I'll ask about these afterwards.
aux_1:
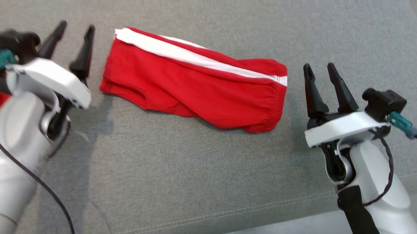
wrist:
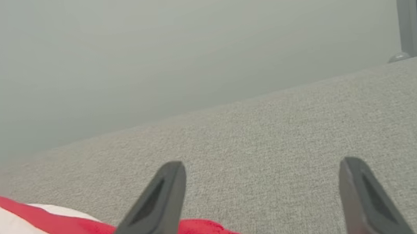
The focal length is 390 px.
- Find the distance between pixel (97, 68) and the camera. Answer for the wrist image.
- around 0.708 m
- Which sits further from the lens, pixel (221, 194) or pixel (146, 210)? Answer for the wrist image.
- pixel (221, 194)
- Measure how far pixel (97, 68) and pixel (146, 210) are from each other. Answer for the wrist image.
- around 0.653 m
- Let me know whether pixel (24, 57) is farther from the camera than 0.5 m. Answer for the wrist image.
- yes
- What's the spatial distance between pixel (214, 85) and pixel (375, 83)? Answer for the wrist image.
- around 0.382 m
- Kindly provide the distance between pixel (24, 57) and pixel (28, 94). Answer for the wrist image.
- around 0.077 m
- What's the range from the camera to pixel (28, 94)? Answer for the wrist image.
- around 0.755 m
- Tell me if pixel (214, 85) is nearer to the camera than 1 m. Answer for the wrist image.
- yes
